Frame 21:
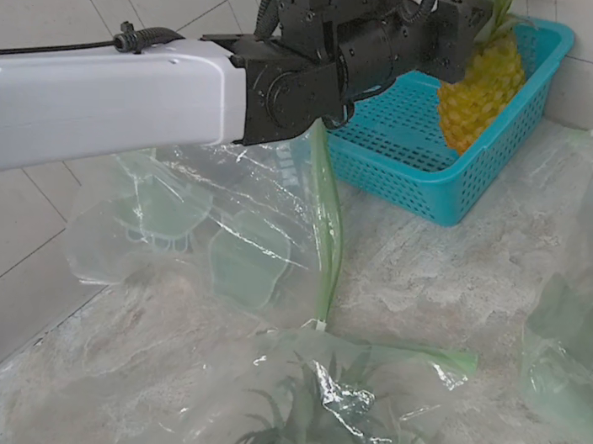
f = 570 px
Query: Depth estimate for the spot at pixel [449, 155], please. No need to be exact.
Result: 647 mm
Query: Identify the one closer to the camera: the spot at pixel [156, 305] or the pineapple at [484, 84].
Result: the pineapple at [484, 84]
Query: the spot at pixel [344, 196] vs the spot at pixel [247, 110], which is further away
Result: the spot at pixel [344, 196]
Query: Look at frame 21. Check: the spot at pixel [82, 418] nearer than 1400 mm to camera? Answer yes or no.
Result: yes
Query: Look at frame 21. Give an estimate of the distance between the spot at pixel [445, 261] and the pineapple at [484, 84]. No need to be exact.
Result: 174 mm
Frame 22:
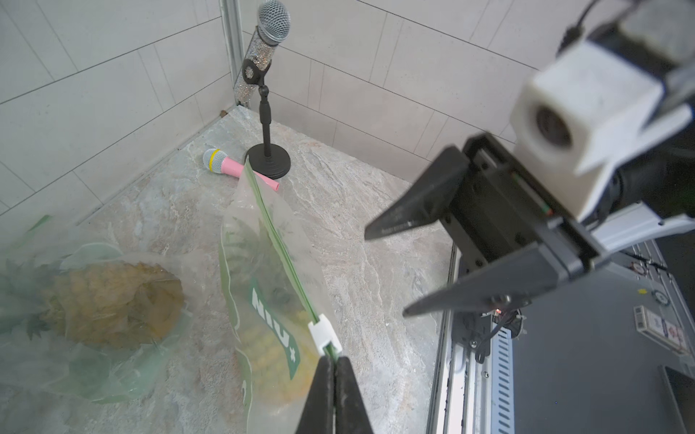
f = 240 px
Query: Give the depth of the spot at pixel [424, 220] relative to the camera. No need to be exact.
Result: 197 mm
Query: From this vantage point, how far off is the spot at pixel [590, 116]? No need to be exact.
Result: 76 mm
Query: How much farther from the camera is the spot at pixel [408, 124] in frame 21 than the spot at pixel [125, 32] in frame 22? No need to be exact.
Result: 292 mm
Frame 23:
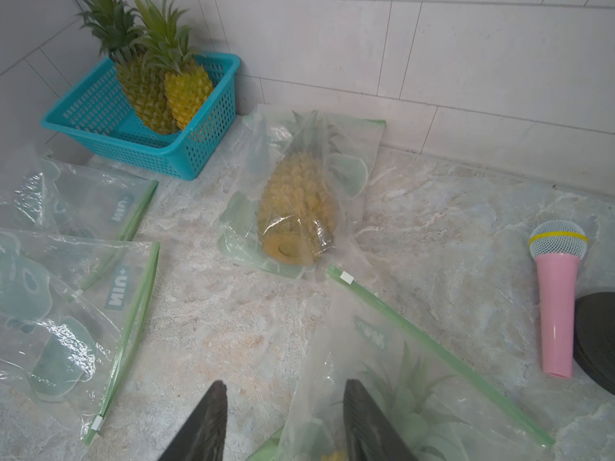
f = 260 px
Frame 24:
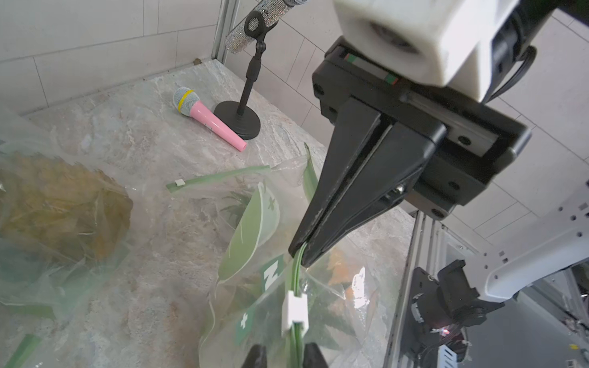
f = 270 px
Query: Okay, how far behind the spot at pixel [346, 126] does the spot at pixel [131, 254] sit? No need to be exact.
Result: 216 mm
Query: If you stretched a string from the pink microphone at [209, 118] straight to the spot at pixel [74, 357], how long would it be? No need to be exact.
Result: 423 mm
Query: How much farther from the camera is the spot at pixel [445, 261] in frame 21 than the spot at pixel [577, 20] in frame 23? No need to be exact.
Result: 243 mm
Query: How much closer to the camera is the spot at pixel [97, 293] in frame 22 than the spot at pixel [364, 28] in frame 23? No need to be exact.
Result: 85 mm
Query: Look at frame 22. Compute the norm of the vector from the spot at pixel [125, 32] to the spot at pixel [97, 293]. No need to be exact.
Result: 420 mm
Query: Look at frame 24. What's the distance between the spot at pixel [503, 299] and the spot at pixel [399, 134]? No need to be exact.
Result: 411 mm
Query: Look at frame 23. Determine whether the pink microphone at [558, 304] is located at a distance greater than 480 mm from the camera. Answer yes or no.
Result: no
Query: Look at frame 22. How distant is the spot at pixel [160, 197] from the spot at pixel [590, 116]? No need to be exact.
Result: 629 mm
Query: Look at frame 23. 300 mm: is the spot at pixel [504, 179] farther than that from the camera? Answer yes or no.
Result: yes
